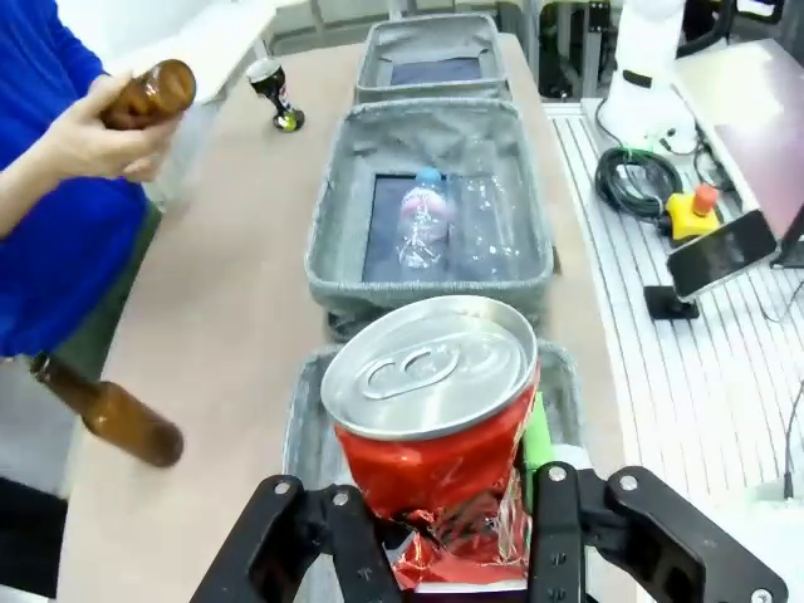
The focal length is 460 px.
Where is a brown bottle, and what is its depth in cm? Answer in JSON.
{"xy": [109, 411], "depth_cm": 32.8}
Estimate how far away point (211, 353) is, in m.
0.49
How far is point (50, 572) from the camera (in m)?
0.87
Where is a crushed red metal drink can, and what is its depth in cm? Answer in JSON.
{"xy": [429, 395], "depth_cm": 10.2}
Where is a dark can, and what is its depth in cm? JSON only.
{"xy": [266, 74], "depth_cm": 60.5}
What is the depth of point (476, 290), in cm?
37.0
